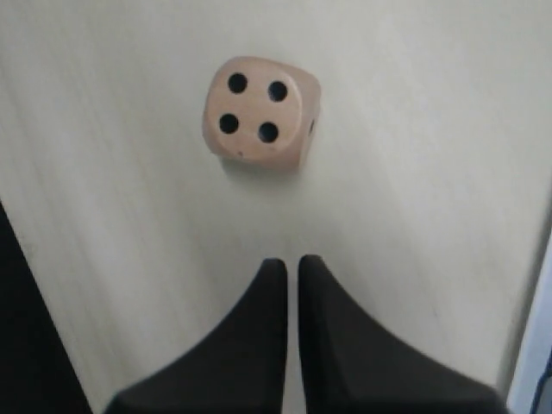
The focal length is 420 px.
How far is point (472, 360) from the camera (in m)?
0.15
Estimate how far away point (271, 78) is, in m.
0.13
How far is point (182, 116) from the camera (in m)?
0.17
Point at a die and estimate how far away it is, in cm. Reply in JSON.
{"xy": [261, 111], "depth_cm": 13.1}
